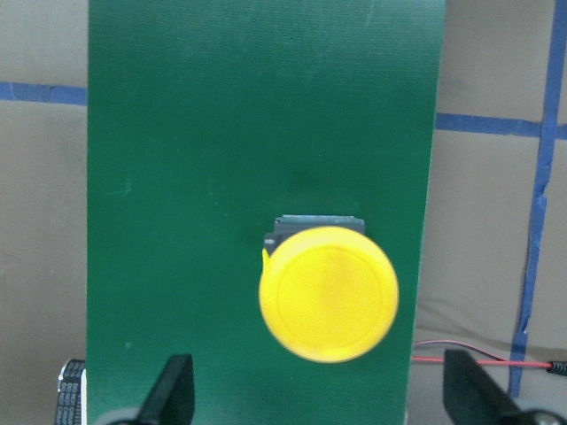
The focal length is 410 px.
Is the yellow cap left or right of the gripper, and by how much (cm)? right 0.3
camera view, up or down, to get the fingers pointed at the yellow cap up
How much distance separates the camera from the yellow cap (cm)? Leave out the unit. 13.8
